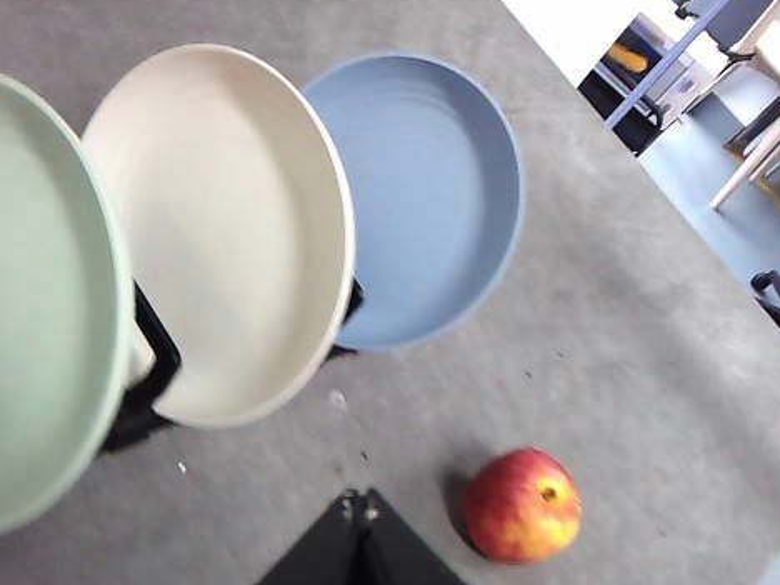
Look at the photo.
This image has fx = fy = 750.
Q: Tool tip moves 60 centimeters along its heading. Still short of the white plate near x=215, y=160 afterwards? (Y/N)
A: N
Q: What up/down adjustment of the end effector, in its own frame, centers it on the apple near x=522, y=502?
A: 18.2 centimeters down
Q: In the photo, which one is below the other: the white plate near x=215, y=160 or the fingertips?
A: The fingertips
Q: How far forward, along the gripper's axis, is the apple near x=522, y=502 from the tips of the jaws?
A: 30.7 centimeters
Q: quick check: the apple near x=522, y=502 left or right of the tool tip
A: Right
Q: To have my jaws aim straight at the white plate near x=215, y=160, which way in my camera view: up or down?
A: Up
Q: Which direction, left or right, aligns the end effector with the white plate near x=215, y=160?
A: Left
